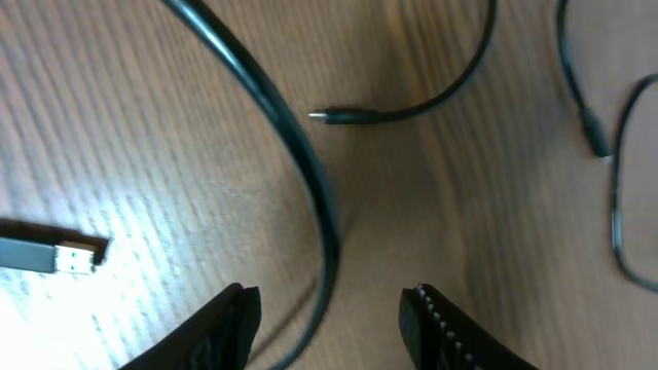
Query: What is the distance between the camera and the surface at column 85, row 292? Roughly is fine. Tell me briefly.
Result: The depth is 5 inches.
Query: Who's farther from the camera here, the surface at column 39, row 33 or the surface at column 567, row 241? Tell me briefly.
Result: It's the surface at column 567, row 241.
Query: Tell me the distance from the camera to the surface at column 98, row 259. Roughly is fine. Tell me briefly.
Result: Approximately 6 inches.
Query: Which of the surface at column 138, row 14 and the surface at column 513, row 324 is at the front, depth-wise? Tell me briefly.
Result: The surface at column 138, row 14, I think.
